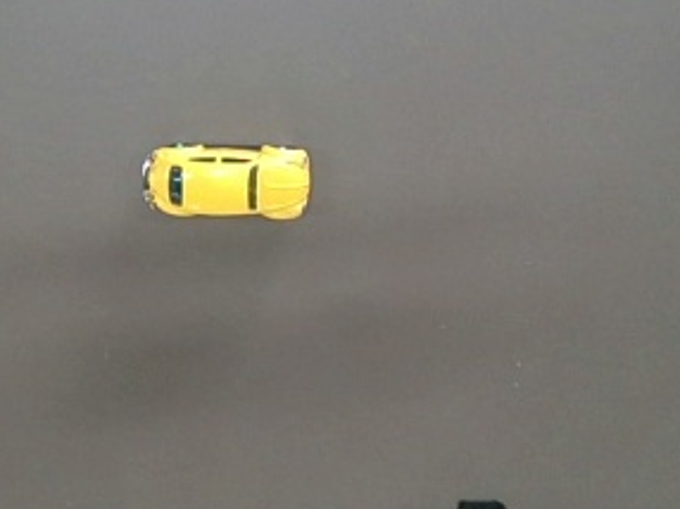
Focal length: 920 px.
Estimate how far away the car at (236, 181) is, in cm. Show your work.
Physical size ≈ 10.7 cm
Edges: (145, 179), (309, 183)
Apparent size = √((309 − 145)² + (183 − 179)²) = 164 px
Distance from the camera = focal length × physical size / apparent size = 920 × 10.7 / 164 = 60.0 cm
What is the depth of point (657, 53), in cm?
60.8
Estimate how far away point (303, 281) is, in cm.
63.8
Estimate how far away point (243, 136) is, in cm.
62.0
